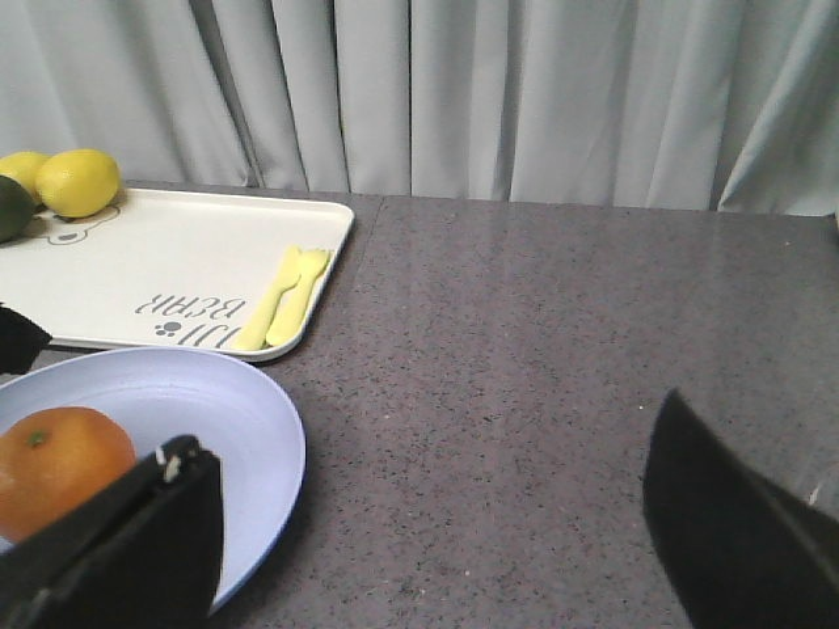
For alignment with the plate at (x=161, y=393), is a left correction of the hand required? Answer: yes
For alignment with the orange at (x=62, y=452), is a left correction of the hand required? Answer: yes
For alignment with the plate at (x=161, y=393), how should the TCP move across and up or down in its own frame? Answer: It's 17.6cm left and 14.2cm down in the gripper's frame.
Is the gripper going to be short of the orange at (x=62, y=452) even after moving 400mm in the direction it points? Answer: no
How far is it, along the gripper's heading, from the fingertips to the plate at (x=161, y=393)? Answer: I'd say 28.8cm.
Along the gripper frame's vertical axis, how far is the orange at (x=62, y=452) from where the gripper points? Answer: Move the gripper 11.6cm down.
